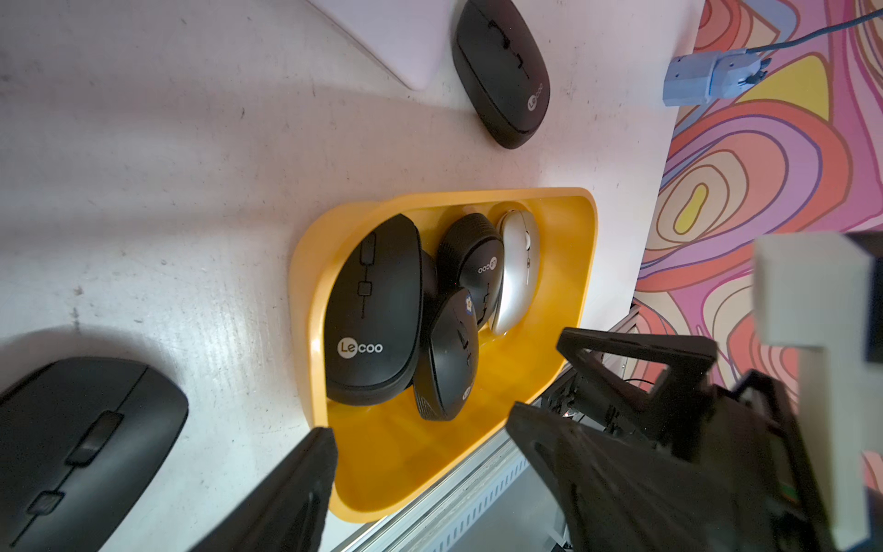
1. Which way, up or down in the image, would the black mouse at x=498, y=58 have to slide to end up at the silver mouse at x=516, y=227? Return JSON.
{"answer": "down"}
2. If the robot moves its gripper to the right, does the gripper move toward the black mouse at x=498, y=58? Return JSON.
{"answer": true}
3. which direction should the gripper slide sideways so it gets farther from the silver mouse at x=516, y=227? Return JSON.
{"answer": "left"}
